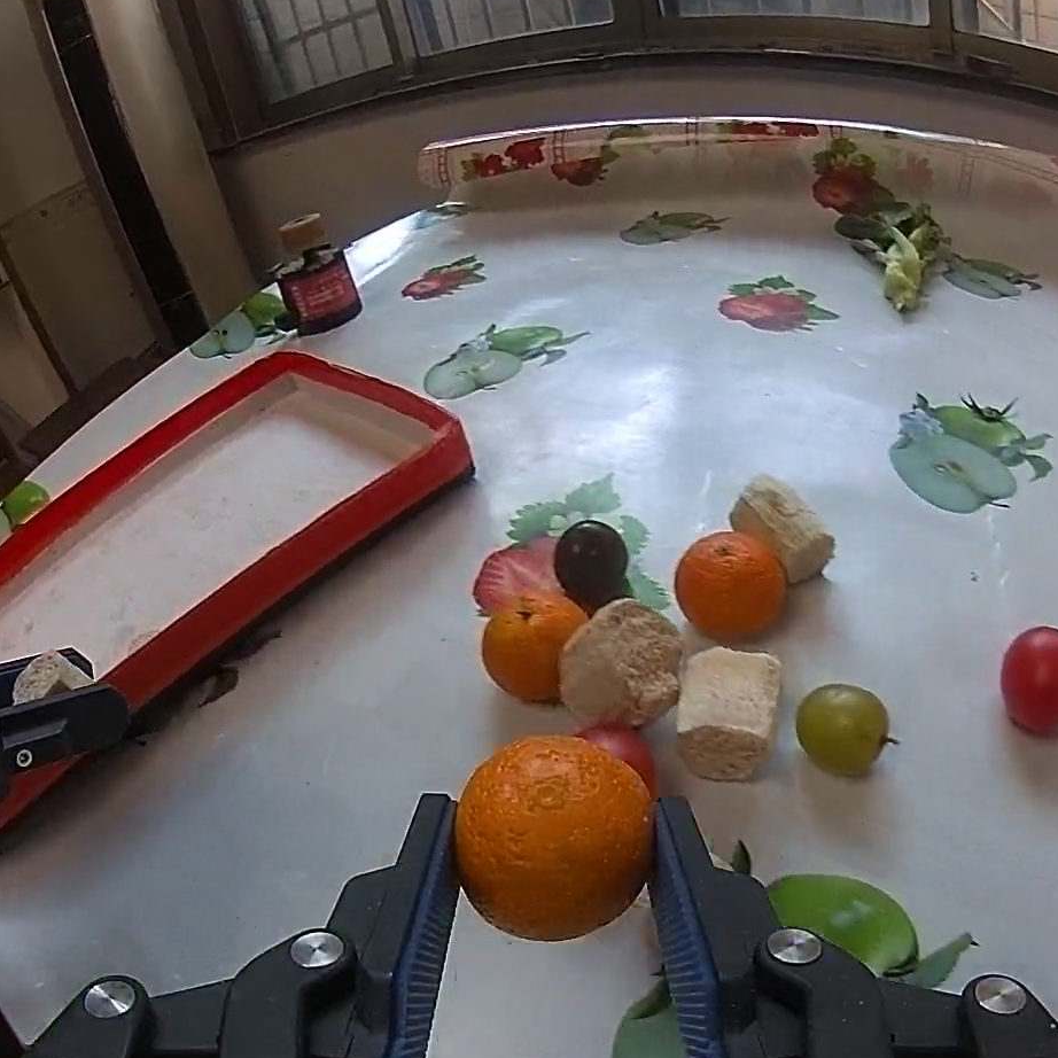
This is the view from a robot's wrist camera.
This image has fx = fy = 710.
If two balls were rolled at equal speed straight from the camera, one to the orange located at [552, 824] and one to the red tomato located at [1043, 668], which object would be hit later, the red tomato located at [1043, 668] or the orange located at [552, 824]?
the red tomato

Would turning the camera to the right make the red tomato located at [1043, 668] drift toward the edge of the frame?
no

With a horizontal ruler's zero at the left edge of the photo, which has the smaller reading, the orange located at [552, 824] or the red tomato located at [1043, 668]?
the orange

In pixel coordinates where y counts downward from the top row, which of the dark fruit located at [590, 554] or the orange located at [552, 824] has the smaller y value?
the dark fruit

